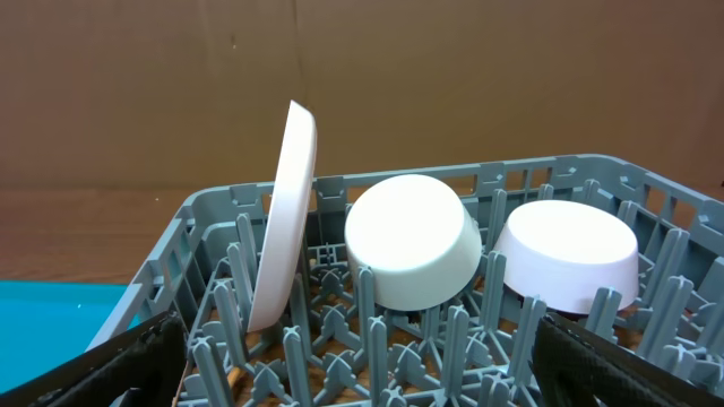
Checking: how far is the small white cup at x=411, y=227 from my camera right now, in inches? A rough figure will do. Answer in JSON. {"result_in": 11}
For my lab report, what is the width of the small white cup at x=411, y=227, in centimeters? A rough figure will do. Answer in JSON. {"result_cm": 9}
